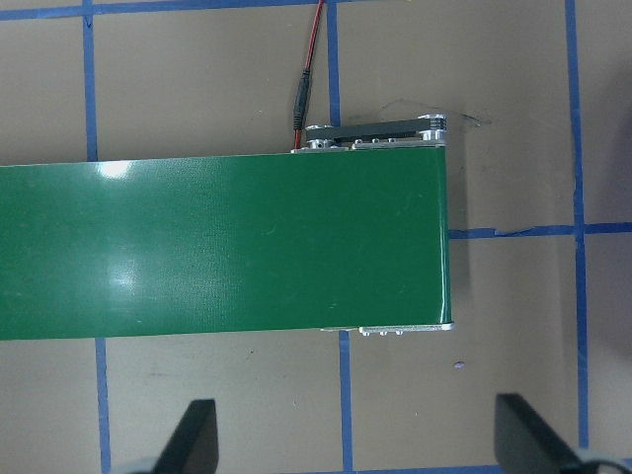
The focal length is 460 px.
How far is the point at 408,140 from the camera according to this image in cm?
39.1

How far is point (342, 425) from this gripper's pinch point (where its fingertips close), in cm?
32.5

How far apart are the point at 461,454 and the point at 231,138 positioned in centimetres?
39.0

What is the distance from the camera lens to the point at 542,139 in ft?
1.473

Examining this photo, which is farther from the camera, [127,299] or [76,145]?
[76,145]

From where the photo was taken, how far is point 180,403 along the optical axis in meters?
0.456

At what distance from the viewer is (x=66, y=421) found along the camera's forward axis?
0.456 meters

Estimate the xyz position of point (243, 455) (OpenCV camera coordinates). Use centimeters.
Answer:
(-7.9, 22.2, 45.7)

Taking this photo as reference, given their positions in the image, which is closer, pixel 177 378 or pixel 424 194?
pixel 424 194

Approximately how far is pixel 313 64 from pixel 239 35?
0.078 meters

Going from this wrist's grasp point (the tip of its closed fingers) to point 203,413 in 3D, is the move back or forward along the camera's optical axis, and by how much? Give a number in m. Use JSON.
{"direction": "back", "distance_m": 0.027}

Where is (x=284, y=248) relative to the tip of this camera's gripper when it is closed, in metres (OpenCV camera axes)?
(-0.042, -0.048, 0.224)

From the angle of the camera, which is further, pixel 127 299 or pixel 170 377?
pixel 170 377

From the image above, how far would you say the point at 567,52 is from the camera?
0.447 m

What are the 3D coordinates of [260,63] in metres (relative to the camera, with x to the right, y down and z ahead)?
(-0.060, -0.167, 0.447)

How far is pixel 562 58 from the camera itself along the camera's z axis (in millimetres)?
447

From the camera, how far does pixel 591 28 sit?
0.446 metres

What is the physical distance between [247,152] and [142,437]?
0.304 m

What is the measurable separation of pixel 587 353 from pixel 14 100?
62.2cm

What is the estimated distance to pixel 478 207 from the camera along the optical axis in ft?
1.479

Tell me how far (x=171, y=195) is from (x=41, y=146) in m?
0.172

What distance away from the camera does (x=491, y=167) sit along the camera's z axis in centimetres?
45.0

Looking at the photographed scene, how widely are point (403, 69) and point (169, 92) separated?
231 mm

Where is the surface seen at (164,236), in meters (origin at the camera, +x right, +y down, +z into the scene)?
(-0.132, 0.002, 0.384)

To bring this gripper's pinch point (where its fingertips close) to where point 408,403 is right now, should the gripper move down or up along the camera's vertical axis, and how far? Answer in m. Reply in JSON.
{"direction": "down", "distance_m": 0.109}
